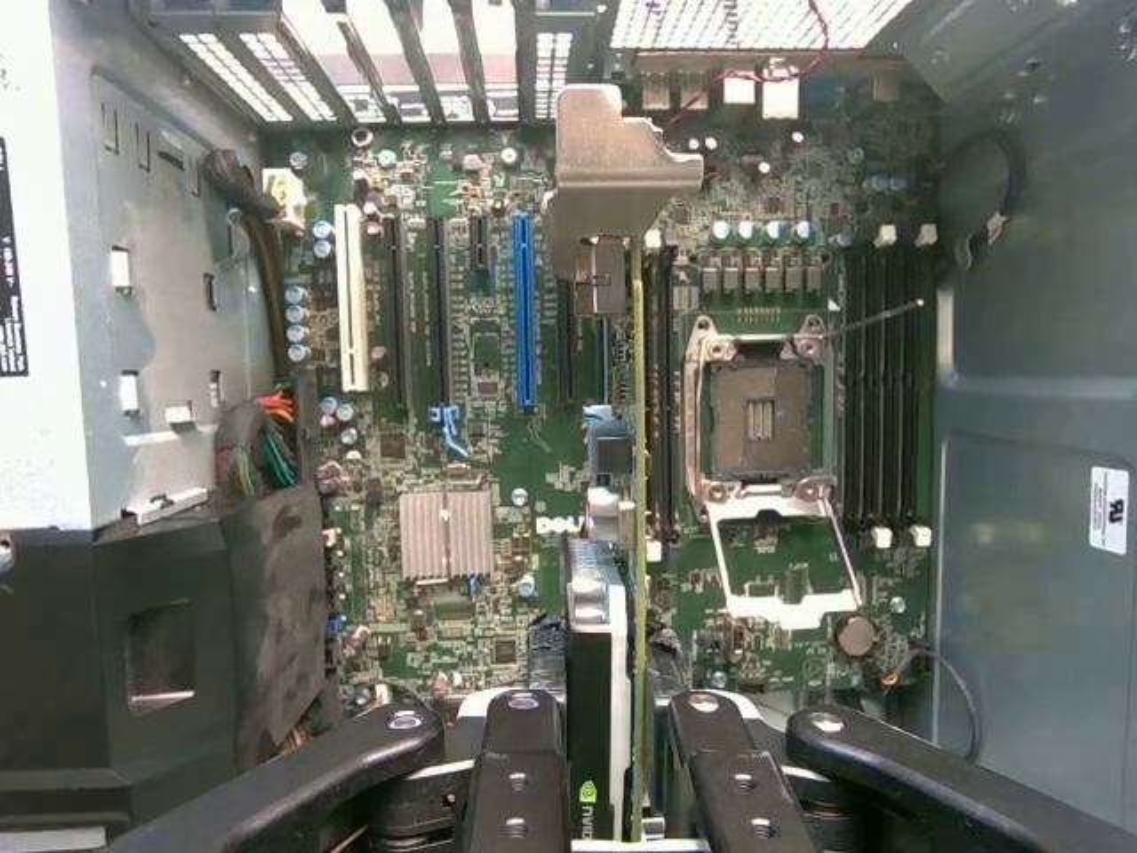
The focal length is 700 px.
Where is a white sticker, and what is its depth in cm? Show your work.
Location: (1105, 512)
Edge pixels: (1107, 551), (1110, 467)
Size in the image = sqrt((1110 - 1107)^2 + (551 - 467)^2) = 84 px
True size ≈ 3.0 cm
Depth = focal length * true size / size in the image = 700 * 3.0 / 84 = 25.0 cm
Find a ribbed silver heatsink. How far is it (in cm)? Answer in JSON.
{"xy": [446, 534], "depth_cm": 34.4}
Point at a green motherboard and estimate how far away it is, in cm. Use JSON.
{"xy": [461, 354], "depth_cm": 34.2}
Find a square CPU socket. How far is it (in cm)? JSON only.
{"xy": [759, 416], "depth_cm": 35.0}
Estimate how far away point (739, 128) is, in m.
0.34
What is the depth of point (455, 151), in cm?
33.4
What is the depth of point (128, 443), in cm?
21.8
